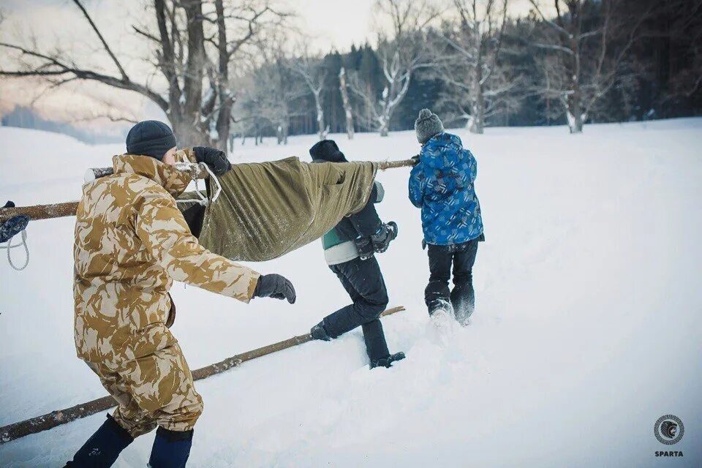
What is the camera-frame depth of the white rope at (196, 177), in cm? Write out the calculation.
Edge pixels: (176, 199), (218, 198)
True span across the line of sight ≈ 22.8 cm
Span in the image = √((218 - 176)² + (199 - 198)²) = 42 px
Focal length ≈ 370 px
Distance = focal length × true span / span in the image = 370 × 22.8 / 42 = 200.9 cm
